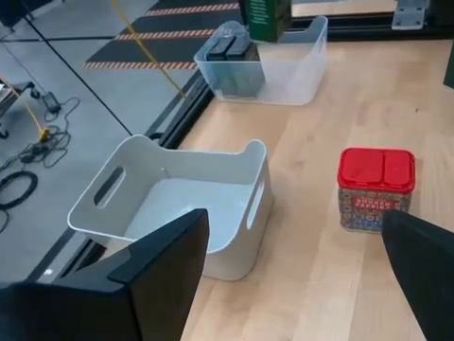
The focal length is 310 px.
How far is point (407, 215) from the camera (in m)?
0.097
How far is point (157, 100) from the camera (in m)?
2.225
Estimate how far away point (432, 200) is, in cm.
33.0
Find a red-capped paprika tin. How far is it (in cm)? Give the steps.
Position in the image: (375, 171)
Opposite edges: (339, 189), (412, 189)
Apparent span = 412 - 339 = 73 px
Real span ≈ 6.2 cm
Depth = focal length · real span / apparent span = 310 · 6.2 / 73 = 26.3 cm
